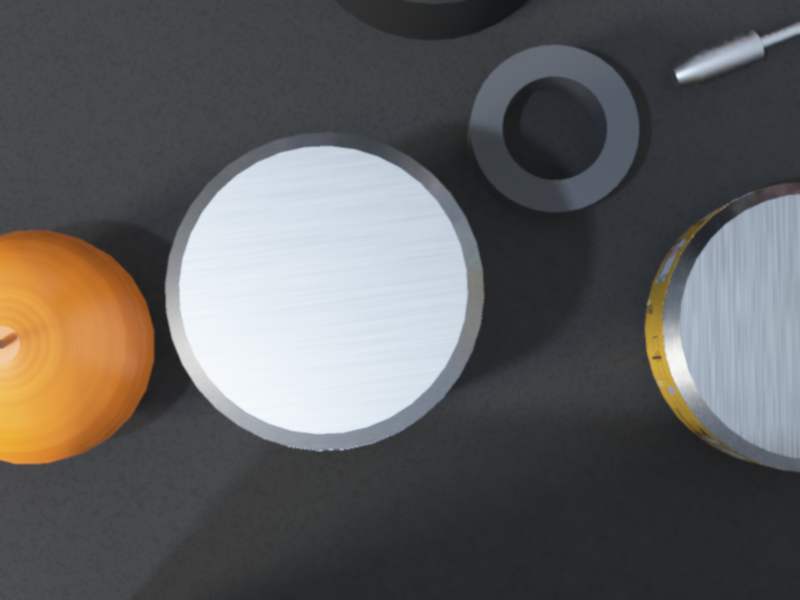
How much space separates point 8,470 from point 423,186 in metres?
0.185

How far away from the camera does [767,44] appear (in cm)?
39.2

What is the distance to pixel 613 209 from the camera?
0.396 meters

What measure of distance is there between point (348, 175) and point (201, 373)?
5.7cm

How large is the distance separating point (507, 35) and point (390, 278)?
145 millimetres

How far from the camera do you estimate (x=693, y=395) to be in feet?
1.178

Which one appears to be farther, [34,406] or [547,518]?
[547,518]

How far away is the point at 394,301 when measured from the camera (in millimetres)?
284

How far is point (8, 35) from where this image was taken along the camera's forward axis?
1.310 feet

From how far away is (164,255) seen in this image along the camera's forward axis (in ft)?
1.297

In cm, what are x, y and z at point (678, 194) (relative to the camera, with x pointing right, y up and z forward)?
(8.9, 3.4, 39.6)

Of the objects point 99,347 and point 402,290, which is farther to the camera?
point 99,347

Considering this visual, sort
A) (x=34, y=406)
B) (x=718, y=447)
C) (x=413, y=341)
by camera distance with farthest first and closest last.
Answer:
(x=718, y=447) > (x=34, y=406) > (x=413, y=341)

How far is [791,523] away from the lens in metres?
0.390

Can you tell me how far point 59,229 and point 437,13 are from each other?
0.452 feet

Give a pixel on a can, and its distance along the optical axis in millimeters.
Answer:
(324,291), 284 millimeters

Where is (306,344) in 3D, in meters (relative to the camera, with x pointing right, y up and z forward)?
(-0.021, -0.010, 0.284)

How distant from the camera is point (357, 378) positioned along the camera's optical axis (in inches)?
11.14
